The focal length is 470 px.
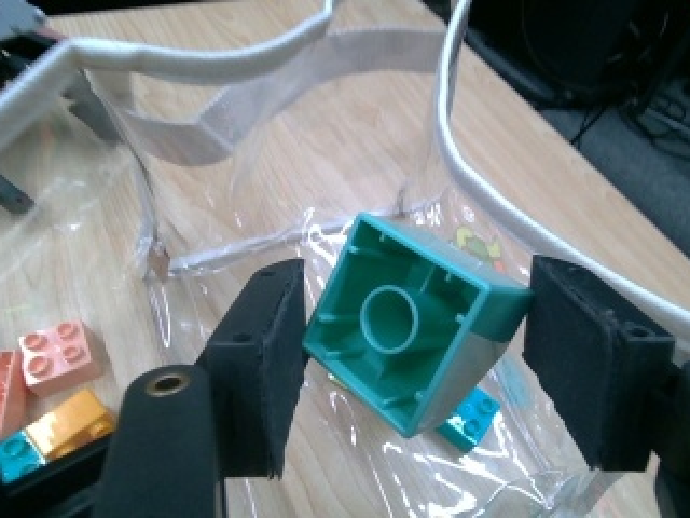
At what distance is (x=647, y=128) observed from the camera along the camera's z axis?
167.7cm

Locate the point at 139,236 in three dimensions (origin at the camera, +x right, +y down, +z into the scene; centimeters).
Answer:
(-14.6, -1.6, 34.6)

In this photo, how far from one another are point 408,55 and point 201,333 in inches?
8.17

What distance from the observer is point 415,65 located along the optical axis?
0.250m

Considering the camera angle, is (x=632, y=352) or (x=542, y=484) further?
(x=542, y=484)

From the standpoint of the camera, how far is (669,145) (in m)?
1.631

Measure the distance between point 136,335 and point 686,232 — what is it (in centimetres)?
161.5

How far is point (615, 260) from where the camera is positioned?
1.251 feet

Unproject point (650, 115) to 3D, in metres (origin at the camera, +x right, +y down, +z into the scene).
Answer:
(1.173, -0.552, 1.715)

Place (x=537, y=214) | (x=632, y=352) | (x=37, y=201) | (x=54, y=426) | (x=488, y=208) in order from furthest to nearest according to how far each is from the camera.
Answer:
(x=537, y=214), (x=37, y=201), (x=54, y=426), (x=488, y=208), (x=632, y=352)

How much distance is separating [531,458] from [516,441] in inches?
0.51

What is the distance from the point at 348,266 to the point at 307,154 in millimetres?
334

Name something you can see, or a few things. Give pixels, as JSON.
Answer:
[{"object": "teal block", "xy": [415, 335]}]

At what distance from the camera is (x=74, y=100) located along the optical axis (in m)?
0.366

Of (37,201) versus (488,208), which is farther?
(37,201)

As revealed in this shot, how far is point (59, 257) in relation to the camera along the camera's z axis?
329 mm

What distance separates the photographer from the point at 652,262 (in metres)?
0.385

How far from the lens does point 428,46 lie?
0.242 metres
